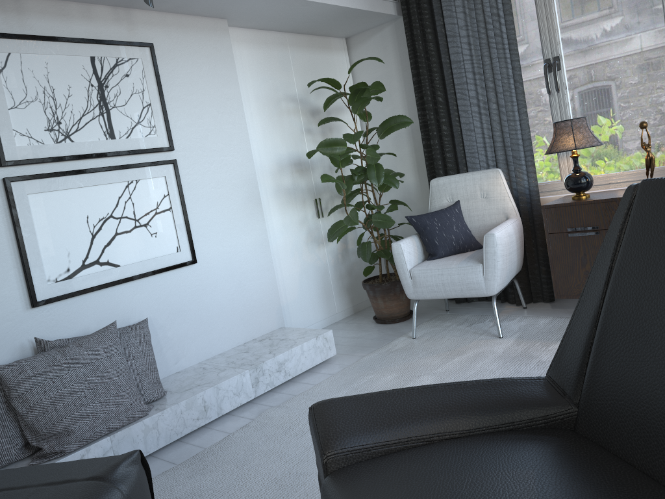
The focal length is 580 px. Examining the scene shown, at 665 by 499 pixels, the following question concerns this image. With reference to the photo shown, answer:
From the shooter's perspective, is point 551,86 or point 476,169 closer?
point 551,86

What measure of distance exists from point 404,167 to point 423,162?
151 mm

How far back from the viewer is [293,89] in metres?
3.65

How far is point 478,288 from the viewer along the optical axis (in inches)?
113

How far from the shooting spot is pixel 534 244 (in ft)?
11.0

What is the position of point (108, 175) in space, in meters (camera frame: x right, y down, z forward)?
(-0.99, -0.23, 2.56)

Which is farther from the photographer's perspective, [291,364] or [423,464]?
[291,364]

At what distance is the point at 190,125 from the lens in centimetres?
292

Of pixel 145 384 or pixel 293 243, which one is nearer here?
pixel 145 384

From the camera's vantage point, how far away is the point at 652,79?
9.59 feet

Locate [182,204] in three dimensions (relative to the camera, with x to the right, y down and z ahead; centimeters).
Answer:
(-74, -11, 283)

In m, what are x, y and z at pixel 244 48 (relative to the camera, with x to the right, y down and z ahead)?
(-0.52, -1.04, 3.37)

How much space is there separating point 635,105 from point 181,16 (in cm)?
239

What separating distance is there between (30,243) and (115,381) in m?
0.65

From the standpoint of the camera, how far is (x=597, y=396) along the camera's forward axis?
1.11 meters

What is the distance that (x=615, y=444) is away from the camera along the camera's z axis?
1063mm

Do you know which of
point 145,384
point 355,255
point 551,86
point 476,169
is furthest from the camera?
point 355,255

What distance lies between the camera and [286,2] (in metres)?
3.06

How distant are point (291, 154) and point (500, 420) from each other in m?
2.62

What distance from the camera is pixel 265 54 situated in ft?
11.4

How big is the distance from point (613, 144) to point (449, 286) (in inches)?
46.8

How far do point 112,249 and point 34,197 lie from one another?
1.27 feet

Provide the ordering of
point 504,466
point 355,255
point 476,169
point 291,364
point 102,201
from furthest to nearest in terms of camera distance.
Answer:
point 355,255
point 476,169
point 291,364
point 102,201
point 504,466
